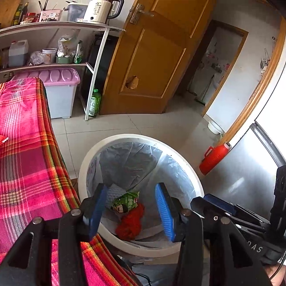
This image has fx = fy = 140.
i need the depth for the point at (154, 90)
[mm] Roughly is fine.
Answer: 1241 mm
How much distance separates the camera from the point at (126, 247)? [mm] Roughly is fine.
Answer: 128 mm
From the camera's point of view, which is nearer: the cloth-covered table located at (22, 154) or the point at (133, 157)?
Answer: the cloth-covered table located at (22, 154)
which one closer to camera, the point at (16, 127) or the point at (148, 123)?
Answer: the point at (16, 127)
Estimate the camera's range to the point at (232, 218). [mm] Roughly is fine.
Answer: 98 mm
